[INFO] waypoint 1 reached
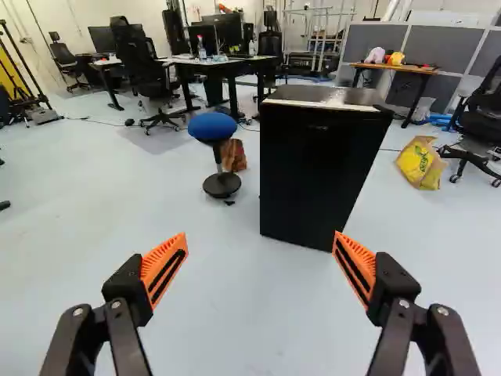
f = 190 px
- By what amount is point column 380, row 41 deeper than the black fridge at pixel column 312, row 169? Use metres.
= 1.772
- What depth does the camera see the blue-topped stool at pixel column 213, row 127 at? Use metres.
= 1.099
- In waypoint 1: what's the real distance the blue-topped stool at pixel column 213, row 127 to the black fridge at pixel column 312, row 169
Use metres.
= 0.652
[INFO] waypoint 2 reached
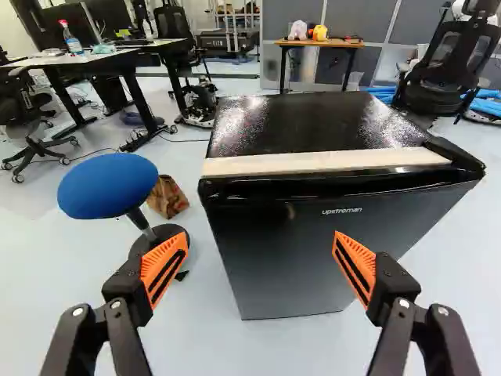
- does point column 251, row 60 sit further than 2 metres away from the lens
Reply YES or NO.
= YES.
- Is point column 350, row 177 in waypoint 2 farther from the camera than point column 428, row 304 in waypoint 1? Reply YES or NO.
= NO.
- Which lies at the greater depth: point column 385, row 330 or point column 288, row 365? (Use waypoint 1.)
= point column 288, row 365
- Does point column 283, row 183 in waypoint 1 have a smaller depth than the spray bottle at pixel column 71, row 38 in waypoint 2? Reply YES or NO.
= YES.
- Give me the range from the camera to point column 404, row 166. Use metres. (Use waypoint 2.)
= 0.299
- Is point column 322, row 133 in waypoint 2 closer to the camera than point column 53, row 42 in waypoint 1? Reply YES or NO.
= YES.
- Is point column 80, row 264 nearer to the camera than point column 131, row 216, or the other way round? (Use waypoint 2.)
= point column 131, row 216
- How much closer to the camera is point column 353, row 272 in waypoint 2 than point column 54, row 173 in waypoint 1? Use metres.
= 1.634
